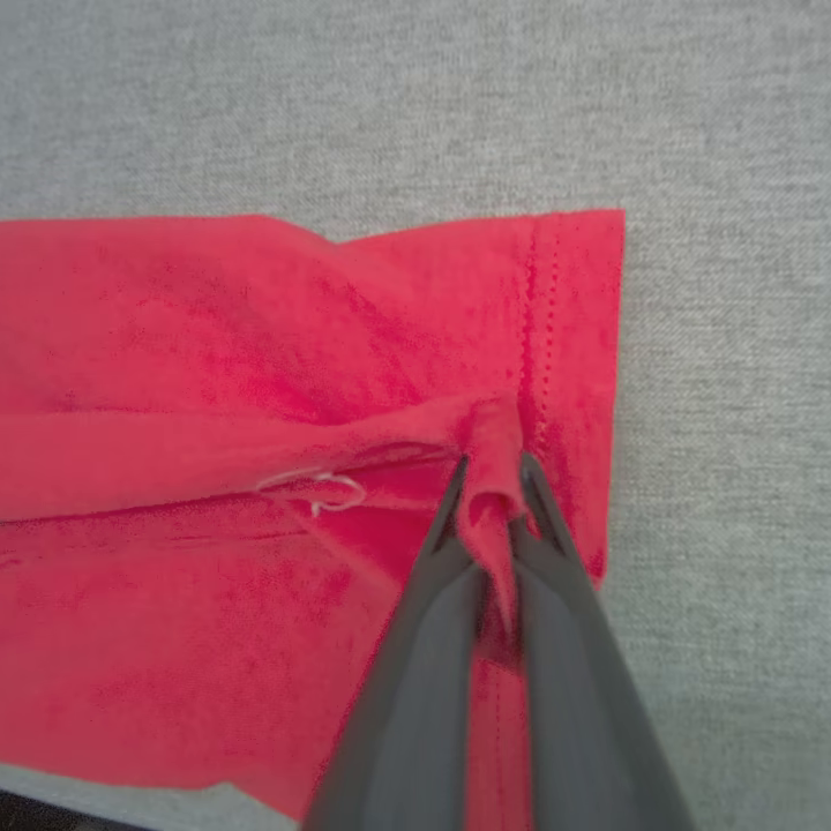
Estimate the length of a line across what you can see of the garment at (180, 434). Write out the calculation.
Actual size ≈ 13.0 cm
Endpoints: (180, 219), (180, 786)
Apparent size = 786 − 219 = 567 px
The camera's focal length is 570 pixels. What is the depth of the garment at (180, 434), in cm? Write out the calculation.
Distance from the camera = focal length × actual size ÷ apparent size = 570 × 13.0 ÷ 567 = 13.1 cm
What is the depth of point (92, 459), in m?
0.127
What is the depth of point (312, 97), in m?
0.136
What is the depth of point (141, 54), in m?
0.148
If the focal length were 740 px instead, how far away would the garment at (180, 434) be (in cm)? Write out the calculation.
Distance from the camera = focal length × actual size ÷ apparent size = 740 × 13.0 ÷ 567 = 17.0 cm
